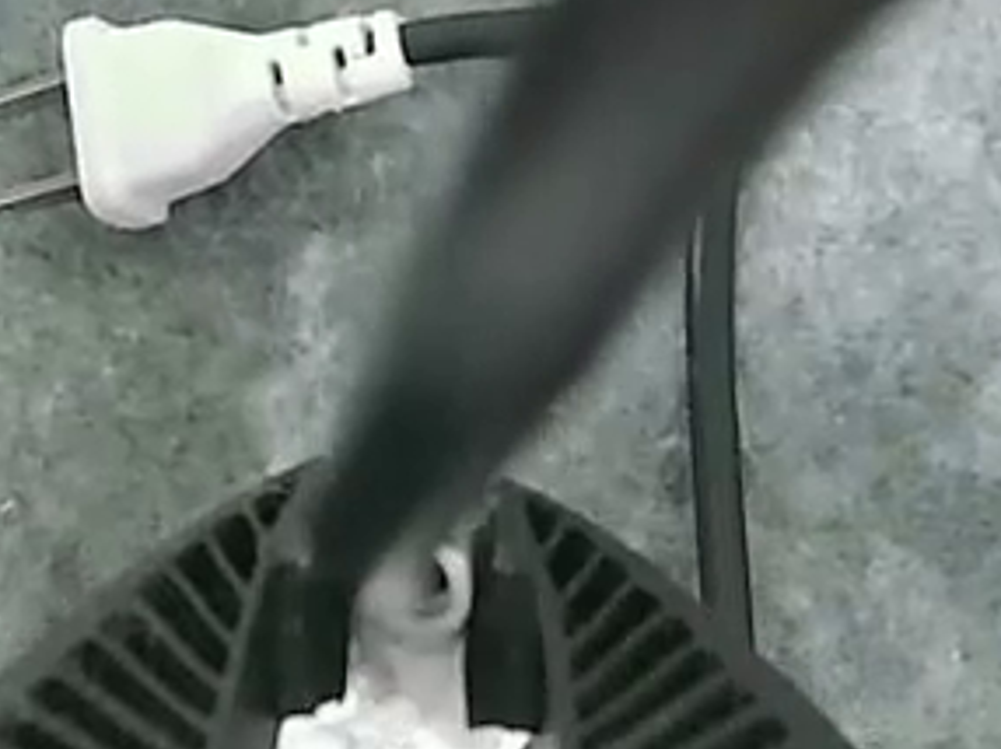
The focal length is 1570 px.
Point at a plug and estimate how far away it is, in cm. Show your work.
Position in the image: (173, 99)
Edge pixels: (194, 23), (198, 191)
Size in the image = sqrt((198 - 194)^2 + (191 - 23)^2) = 168 px
True size ≈ 1.8 cm
Distance from the camera = focal length * true size / size in the image = 1570 * 1.8 / 168 = 16.8 cm
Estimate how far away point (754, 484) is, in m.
0.170
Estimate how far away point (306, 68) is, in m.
0.171
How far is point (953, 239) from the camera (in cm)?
17.0
